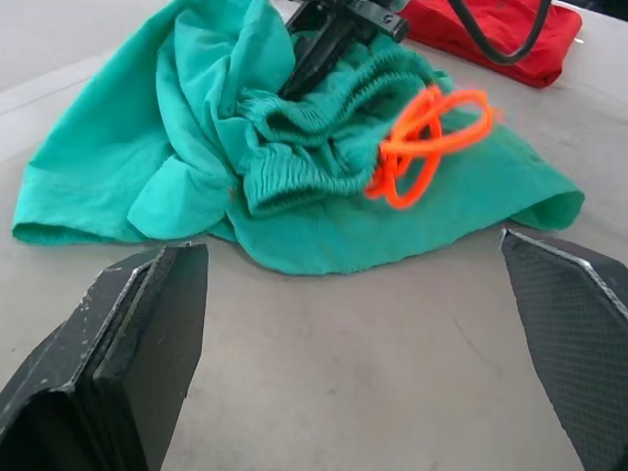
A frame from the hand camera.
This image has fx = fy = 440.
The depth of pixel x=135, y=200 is 19.2 centimetres.
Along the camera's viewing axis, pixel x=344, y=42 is 24.6 centimetres out.
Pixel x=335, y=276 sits 19.4 centimetres from the camera.
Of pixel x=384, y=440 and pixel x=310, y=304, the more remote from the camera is pixel x=310, y=304.
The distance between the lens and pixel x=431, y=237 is 21.2 centimetres.
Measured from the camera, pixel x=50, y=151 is 20.2 centimetres away.
